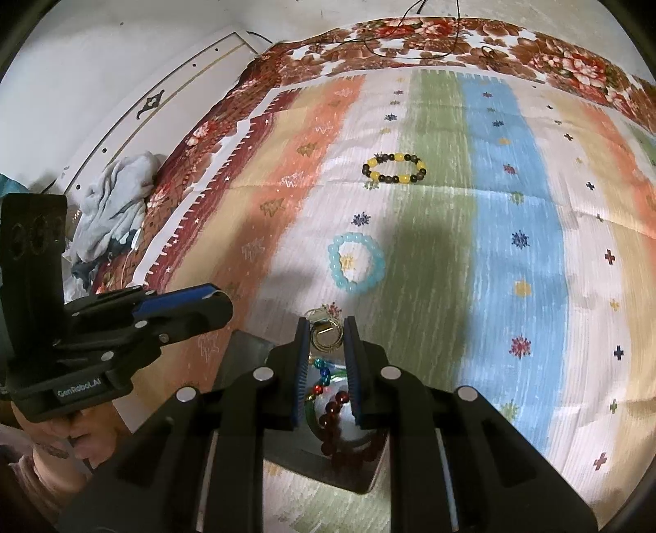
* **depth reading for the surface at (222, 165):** 19.3 in
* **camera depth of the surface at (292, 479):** 6.9 in
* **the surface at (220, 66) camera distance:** 29.1 in
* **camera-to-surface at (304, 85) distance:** 22.7 in
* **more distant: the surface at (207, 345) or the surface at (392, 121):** the surface at (392, 121)
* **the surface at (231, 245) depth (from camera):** 13.6 in
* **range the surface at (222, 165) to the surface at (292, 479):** 22.2 in
